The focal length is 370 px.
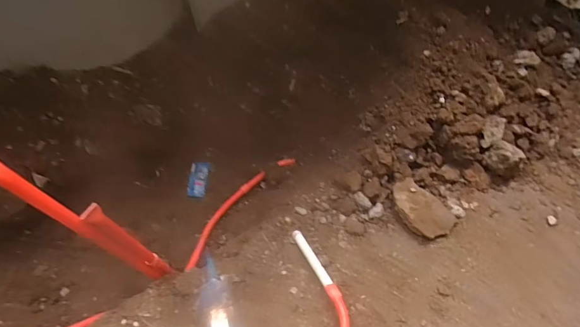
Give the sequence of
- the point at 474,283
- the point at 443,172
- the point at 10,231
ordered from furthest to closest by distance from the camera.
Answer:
the point at 10,231, the point at 443,172, the point at 474,283

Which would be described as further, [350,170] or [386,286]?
[350,170]

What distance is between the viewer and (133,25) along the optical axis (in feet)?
3.642

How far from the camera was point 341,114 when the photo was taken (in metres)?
1.117

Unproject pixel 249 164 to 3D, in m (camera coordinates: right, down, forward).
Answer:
(-0.131, 0.004, 1.172)

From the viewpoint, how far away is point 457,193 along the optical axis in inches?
35.85

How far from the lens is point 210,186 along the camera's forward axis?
1158 mm

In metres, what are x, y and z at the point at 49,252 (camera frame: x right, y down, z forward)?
(-0.693, 0.256, 1.051)

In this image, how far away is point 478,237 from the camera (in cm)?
84.9

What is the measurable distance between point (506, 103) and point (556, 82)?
0.238 metres

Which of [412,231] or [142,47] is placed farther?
[142,47]

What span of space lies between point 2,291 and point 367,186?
3.488 ft

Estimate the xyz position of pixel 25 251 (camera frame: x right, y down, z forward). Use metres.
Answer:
(-0.772, 0.257, 1.060)

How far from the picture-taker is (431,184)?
0.917 m

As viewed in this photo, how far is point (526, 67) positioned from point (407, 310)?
2.501ft

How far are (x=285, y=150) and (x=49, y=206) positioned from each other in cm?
75.4

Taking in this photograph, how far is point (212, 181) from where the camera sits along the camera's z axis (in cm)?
116.0

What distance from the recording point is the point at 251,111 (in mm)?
1151

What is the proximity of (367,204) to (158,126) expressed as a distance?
2.195ft

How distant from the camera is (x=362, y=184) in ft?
2.964

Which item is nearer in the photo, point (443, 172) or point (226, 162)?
point (443, 172)

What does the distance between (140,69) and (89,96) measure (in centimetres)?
17.5

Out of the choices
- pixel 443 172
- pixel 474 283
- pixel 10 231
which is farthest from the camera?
pixel 10 231
